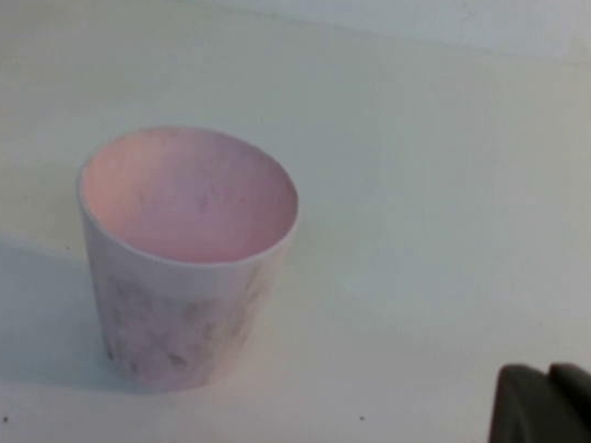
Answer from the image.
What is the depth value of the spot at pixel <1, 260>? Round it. 0.29m.
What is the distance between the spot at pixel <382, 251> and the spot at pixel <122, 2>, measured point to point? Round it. 0.27m or so.
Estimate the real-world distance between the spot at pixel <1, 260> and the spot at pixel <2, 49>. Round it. Straight line: 0.17m.
